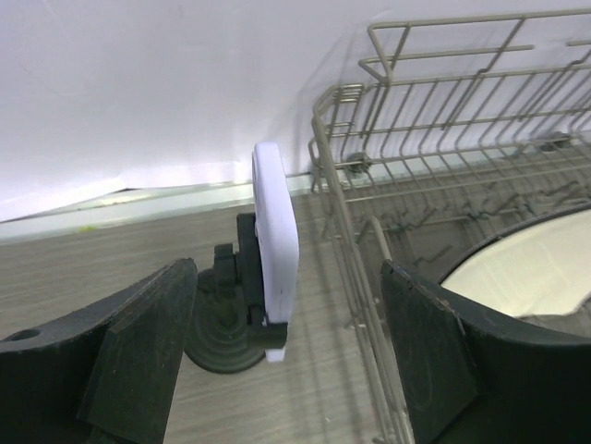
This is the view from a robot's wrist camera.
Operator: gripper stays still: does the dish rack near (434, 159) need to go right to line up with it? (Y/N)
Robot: N
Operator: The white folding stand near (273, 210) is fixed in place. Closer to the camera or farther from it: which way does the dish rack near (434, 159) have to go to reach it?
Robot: closer
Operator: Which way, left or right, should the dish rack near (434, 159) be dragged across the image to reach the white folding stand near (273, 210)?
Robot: left
